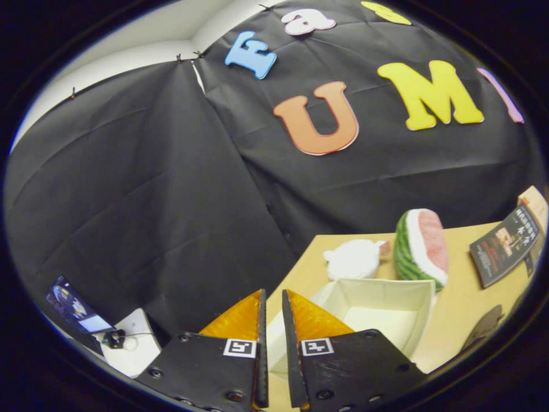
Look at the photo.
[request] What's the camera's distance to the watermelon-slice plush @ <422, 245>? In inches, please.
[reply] approximately 12.1 in
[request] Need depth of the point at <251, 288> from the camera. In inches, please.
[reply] approximately 35.3 in
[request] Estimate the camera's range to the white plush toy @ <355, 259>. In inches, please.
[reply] approximately 16.5 in
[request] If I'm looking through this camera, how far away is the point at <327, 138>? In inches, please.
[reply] approximately 25.9 in
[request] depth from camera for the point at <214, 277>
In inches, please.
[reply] approximately 32.0 in
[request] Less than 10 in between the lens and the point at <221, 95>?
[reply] nope
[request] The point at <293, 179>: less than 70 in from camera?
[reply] yep
